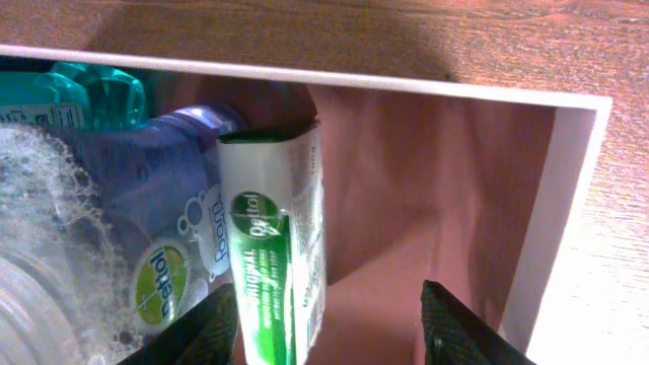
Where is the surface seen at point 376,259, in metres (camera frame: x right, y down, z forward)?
(0.027, 0.038, 0.163)

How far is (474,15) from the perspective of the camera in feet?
0.424

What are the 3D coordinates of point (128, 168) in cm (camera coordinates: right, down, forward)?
(-4.9, -0.3, 8.3)

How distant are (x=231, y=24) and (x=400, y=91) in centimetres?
8.1

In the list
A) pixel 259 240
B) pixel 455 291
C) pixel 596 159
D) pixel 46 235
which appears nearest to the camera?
pixel 46 235

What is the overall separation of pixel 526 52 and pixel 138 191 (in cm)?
14.6

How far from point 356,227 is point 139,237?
0.333 feet

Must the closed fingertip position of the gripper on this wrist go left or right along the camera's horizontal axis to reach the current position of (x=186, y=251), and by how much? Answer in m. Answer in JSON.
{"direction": "left", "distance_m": 0.040}

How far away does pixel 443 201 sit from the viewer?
0.149 meters

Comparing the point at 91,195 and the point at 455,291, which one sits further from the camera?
the point at 455,291

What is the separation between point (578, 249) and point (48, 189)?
0.191 m

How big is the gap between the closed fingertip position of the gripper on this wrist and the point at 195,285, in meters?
0.040

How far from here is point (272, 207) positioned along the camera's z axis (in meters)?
0.102

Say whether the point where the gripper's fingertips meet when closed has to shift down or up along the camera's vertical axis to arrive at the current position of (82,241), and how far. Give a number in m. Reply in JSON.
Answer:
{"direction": "up", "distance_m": 0.022}

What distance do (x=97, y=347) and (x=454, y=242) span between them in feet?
0.458

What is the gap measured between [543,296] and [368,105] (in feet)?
0.401

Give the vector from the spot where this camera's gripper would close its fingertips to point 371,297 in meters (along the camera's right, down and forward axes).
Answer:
(0.026, 0.025, 0.075)

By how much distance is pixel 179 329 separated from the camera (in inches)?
2.64

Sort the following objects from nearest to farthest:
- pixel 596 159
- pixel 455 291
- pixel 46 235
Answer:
pixel 46 235
pixel 596 159
pixel 455 291

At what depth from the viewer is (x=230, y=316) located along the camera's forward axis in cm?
9.0

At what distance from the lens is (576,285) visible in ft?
0.494

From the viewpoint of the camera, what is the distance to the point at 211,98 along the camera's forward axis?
6.17 inches

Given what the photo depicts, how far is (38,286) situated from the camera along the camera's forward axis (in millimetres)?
61

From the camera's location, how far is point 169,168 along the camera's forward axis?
0.098 metres

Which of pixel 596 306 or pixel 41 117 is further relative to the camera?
pixel 596 306

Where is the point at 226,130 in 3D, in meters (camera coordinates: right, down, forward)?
(-0.040, -0.021, 0.138)

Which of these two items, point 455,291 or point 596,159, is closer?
point 596,159
